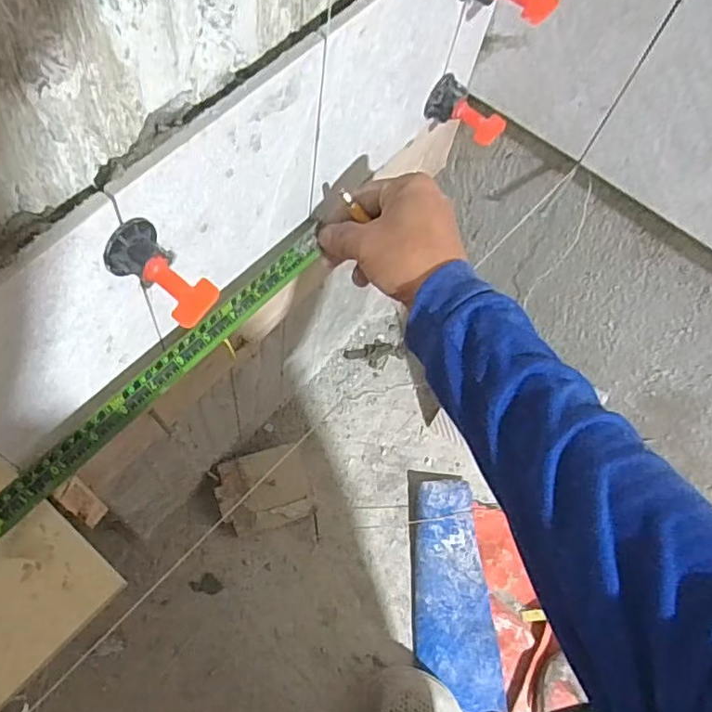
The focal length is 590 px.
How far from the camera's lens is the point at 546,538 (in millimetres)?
302

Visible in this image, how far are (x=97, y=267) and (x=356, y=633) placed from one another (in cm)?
55.8

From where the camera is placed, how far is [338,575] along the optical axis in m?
0.711

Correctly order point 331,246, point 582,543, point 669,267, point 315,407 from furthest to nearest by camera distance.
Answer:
point 315,407 → point 669,267 → point 331,246 → point 582,543

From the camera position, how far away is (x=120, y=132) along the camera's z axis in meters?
0.287

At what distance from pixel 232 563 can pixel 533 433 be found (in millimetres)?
499

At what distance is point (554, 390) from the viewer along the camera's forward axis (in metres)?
0.328

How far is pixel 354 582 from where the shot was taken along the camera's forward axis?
707 mm

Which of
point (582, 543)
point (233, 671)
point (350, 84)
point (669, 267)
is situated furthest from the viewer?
point (233, 671)

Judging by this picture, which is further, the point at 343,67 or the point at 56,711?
the point at 56,711

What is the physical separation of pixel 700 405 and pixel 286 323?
428mm

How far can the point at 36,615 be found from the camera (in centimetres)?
30.3

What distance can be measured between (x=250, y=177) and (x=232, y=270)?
0.071m

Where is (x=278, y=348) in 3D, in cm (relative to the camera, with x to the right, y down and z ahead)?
(-8.9, -0.4, 65.2)

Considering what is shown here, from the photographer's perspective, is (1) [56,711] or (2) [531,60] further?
(1) [56,711]

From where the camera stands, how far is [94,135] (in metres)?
0.277

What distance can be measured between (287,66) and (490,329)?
177 mm

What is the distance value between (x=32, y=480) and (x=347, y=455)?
0.499 meters

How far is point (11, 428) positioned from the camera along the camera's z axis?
30.8 centimetres

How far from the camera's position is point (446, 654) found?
664 millimetres

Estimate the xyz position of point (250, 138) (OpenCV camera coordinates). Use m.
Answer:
(-0.061, -0.115, 0.339)

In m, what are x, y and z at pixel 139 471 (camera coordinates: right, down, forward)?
(-0.216, 0.115, 0.550)

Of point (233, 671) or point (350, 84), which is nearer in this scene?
point (350, 84)
